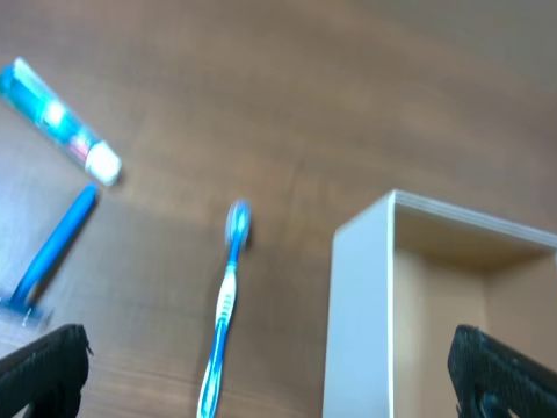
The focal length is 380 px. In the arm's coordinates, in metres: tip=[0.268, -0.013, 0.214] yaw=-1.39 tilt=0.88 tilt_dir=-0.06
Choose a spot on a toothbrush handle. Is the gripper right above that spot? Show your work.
Toothbrush handle: pixel (212, 377)
Where the gripper would land: (187, 356)
Offset right in the image ~ 0.020 m
Offset up in the image ~ -0.016 m
Image right, in the arm's axes = (cos(yaw), sin(yaw)) = (cos(-1.39), sin(-1.39)) = (0.180, -0.984)
Image up, in the arm's axes = (-sin(yaw), cos(yaw)) = (0.984, 0.180)
Move = offset right * image right + offset up * image up = 0.020 * (0.180, -0.984) + (-0.016) * (0.984, 0.180) = (-0.012, -0.023) m
Goal = tip + move = (0.268, -0.013) + (-0.012, -0.023) = (0.256, -0.036) m
Distance to move = sqrt((-0.012)**2 + (-0.023)**2) = 0.026 m
Lined up (within 0.02 m)? 0.026 >= 0.02, so no
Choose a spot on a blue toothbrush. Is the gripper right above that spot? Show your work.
Blue toothbrush: pixel (240, 214)
Where the gripper would land: (187, 356)
Offset right in the image ~ 0.035 m
Offset up in the image ~ 0.119 m
Image right, in the arm's axes = (cos(yaw), sin(yaw)) = (cos(-1.39), sin(-1.39)) = (0.180, -0.984)
Image up, in the arm's axes = (-sin(yaw), cos(yaw)) = (0.984, 0.180)
Move = offset right * image right + offset up * image up = 0.035 * (0.180, -0.984) + 0.119 * (0.984, 0.180) = (0.123, -0.013) m
Goal = tip + move = (0.268, -0.013) + (0.123, -0.013) = (0.391, -0.026) m
Distance to move = sqrt(0.123**2 + (-0.013)**2) = 0.124 m
Lined up (within 0.02 m)? 0.124 >= 0.02, so no
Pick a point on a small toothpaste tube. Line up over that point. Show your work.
Small toothpaste tube: pixel (21, 88)
Where the gripper would land: (187, 356)
Offset right in the image ~ -0.166 m
Offset up in the image ~ 0.217 m
Image right, in the arm's axes = (cos(yaw), sin(yaw)) = (cos(-1.39), sin(-1.39)) = (0.180, -0.984)
Image up, in the arm's axes = (-sin(yaw), cos(yaw)) = (0.984, 0.180)
Move = offset right * image right + offset up * image up = -0.166 * (0.180, -0.984) + 0.217 * (0.984, 0.180) = (0.184, 0.202) m
Goal = tip + move = (0.268, -0.013) + (0.184, 0.202) = (0.452, 0.189) m
Distance to move = sqrt(0.184**2 + 0.202**2) = 0.273 m
Lined up to begin with (within 0.02 m)? 0.273 >= 0.02, so no
